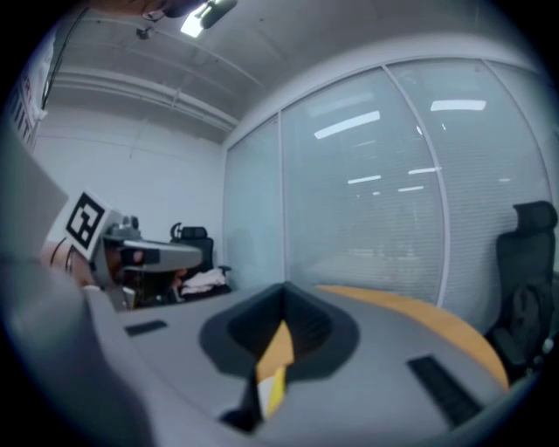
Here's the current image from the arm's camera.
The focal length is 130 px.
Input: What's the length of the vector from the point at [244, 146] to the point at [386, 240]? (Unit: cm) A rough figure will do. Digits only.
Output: 183
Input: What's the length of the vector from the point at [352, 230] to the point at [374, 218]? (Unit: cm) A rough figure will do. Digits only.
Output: 15
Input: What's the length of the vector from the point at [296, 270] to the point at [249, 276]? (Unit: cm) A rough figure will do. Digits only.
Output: 67
